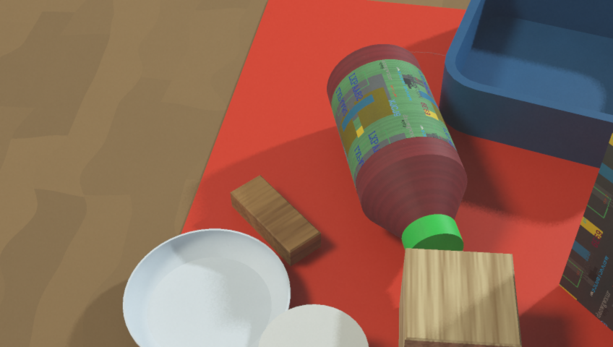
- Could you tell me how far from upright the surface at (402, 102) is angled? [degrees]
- Approximately 86 degrees
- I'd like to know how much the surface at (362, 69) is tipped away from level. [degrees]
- Approximately 24 degrees
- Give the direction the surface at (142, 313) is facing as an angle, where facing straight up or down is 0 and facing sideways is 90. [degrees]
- Approximately 31 degrees
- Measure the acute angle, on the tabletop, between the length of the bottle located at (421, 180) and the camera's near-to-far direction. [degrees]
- Approximately 9 degrees
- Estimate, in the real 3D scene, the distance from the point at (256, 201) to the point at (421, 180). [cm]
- Approximately 10.1 cm
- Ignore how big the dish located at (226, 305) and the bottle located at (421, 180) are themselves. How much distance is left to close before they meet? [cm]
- Approximately 5.4 cm
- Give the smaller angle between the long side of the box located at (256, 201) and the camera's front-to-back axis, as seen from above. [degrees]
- Approximately 37 degrees
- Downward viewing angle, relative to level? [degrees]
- Approximately 47 degrees
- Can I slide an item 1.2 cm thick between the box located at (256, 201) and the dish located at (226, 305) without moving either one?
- No
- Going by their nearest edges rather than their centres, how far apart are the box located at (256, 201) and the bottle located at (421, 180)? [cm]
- Approximately 2.7 cm
